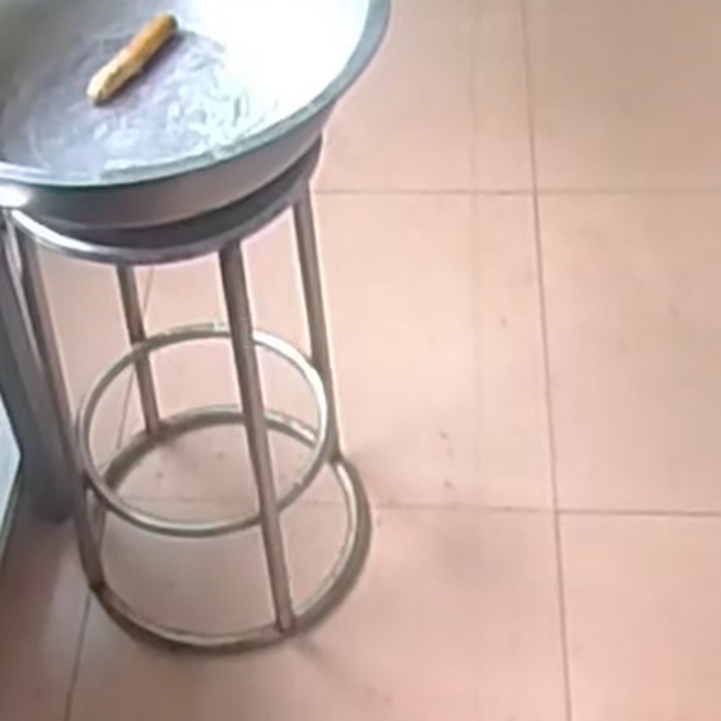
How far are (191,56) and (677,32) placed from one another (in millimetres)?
1450

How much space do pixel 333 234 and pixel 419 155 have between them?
22.8 cm

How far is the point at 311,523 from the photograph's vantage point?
5.649ft

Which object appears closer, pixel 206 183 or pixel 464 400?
pixel 206 183

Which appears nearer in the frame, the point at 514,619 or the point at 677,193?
the point at 514,619

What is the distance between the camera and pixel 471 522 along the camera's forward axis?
5.767 ft

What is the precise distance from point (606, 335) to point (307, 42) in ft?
2.897

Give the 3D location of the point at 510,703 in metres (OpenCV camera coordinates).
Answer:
(0.174, 0.399, 1.594)

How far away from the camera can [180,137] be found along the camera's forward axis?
1201 millimetres

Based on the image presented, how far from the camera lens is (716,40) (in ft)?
8.023

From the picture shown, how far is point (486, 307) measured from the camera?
2.006m

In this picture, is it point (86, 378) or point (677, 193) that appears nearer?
point (86, 378)

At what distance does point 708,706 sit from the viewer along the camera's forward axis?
1615mm

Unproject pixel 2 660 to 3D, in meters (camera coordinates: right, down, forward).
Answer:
(-0.431, 0.361, 1.599)

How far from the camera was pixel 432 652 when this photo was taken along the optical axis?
5.347 ft

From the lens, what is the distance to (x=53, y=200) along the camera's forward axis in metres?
1.144

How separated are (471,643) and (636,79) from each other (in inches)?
45.75

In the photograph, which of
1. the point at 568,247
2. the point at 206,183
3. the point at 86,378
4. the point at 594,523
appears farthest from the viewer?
the point at 568,247

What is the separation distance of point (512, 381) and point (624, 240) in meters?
0.356

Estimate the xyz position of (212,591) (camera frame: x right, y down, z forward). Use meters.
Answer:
(-0.180, 0.279, 1.627)

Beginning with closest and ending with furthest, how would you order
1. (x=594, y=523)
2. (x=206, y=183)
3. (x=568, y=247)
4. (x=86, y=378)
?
(x=206, y=183) < (x=86, y=378) < (x=594, y=523) < (x=568, y=247)

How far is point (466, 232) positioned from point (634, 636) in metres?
0.718

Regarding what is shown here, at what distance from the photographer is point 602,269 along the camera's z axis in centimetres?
206.8
